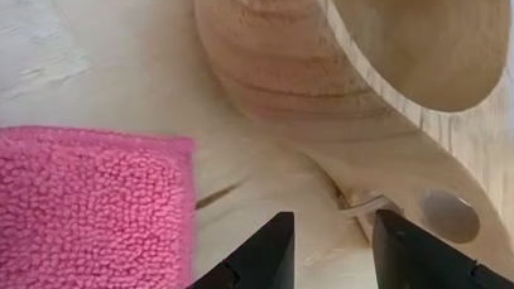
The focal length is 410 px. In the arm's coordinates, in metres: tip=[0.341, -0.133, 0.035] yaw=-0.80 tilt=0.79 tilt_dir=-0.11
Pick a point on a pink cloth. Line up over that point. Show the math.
Pink cloth: at (68, 216)
Spot straight below the gripper: (251, 224)
Gap right in the image ≈ -0.055 m
Gap up in the image ≈ 0.003 m
Image right, in the arm's axes = (cos(yaw), sin(yaw)) = (cos(-0.80), sin(-0.80)) = (0.697, -0.717)
Image up, in the arm's axes = (-sin(yaw), cos(yaw)) = (0.717, 0.697)
Move = gap right * image right + gap up * image up = -0.055 * (0.697, -0.717) + 0.003 * (0.717, 0.697) = (-0.036, 0.042) m
New position = tip + move = (0.341, -0.133) + (-0.036, 0.042) = (0.305, -0.091) m
Distance to move = sqrt((-0.036)^2 + 0.042^2) = 0.055 m
Lined up already (within 0.02 m)? 0.055 >= 0.02, so no
